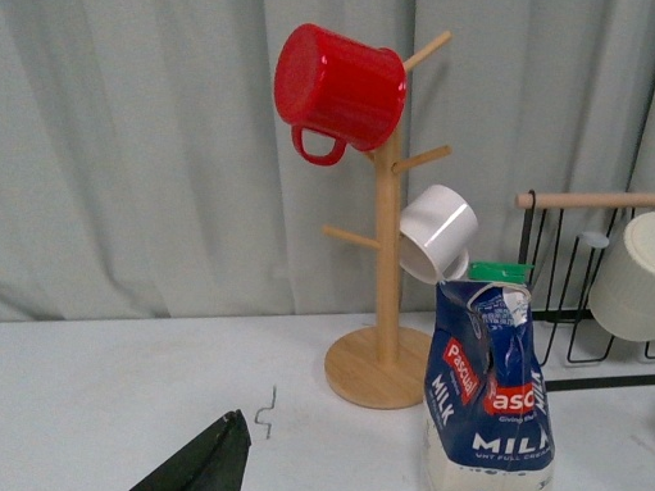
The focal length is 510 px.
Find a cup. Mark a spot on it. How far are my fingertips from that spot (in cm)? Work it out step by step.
Where the fingertips would meet: at (445, 416), depth ~ 10.2 cm
Cup: at (340, 89), depth ~ 33.5 cm
Forward = object depth - fingertip depth = 33.5 - 10.2 = 23.3 cm
Right of the fingertips ~ -4.9 cm
Down from the fingertips ~ -16.6 cm
Total distance = sqrt(forward**2 + right**2 + down**2) = sqrt(23.3**2 + (-4.9)**2 + (-16.6)**2) = 29.0 cm
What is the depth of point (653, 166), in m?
0.52
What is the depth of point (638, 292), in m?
0.43
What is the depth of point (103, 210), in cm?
51.9
